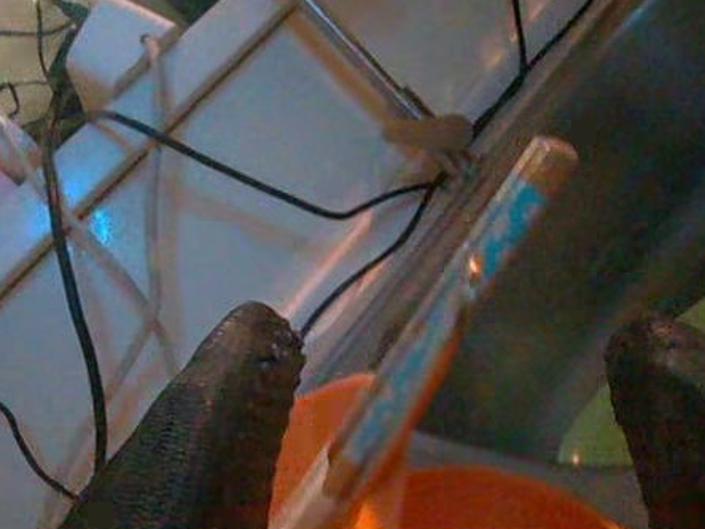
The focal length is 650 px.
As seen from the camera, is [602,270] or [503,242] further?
[602,270]

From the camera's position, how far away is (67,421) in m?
0.451

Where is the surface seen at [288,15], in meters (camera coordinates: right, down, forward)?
(-0.051, -0.199, 0.534)

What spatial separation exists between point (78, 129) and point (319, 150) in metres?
0.178

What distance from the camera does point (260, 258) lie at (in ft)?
1.703

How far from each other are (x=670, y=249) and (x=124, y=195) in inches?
16.61

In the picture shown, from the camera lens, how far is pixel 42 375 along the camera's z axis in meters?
0.450

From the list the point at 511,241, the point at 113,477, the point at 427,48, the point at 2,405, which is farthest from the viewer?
the point at 427,48

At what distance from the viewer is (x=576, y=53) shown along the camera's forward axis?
54.8cm

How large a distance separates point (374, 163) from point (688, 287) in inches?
10.64

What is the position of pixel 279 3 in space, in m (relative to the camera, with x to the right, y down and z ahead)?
(-0.057, -0.205, 0.526)

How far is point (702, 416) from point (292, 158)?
0.479 metres

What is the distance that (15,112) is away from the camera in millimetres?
516

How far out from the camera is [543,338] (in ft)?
1.574

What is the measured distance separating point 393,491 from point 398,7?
0.526 metres

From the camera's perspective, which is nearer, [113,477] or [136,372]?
[113,477]

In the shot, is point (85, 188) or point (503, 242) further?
point (85, 188)

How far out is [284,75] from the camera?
53.1 cm

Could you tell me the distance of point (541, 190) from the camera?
0.400ft

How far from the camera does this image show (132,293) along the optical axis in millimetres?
478

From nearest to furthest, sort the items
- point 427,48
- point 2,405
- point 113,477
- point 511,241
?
point 113,477
point 511,241
point 2,405
point 427,48

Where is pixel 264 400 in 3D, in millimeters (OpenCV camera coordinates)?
(-12, 18, 86)

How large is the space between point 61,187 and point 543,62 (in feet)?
1.384
